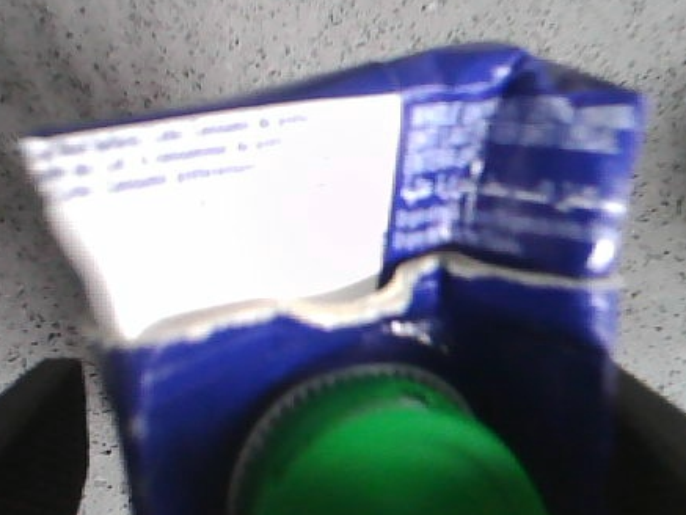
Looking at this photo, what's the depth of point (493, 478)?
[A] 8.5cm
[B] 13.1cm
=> A
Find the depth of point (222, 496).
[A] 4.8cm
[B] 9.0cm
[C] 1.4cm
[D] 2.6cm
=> B
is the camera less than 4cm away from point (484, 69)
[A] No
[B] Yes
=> A
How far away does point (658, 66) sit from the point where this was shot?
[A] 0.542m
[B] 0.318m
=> B
